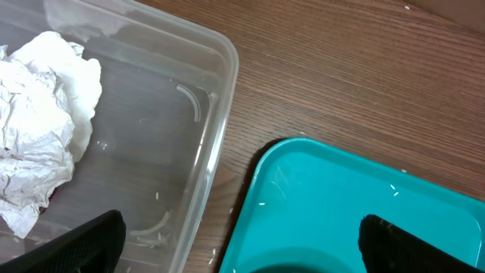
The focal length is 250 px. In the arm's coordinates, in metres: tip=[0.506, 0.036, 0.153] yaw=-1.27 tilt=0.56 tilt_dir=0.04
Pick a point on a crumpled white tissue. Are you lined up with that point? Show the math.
Crumpled white tissue: pixel (42, 152)
Going straight down, the gripper lands at: (217, 183)
Offset right in the picture ≈ -0.132 m
Offset up in the picture ≈ 0.029 m
Picture right, in the arm's axes = (cos(yaw), sin(yaw)) = (cos(-1.27), sin(-1.27)) = (0.296, -0.955)
Picture up, in the arm's axes = (-sin(yaw), cos(yaw)) = (0.955, 0.296)
Move = offset right × picture right + offset up × picture up = -0.132 × (0.296, -0.955) + 0.029 × (0.955, 0.296) = (-0.011, 0.135) m
Target = tip + move = (0.506, 0.036) + (-0.011, 0.135) = (0.495, 0.171) m
Length of the move = √((-0.011)² + 0.135²) = 0.135 m
Lined up (within 0.02 m)? 0.135 ≥ 0.02, so no
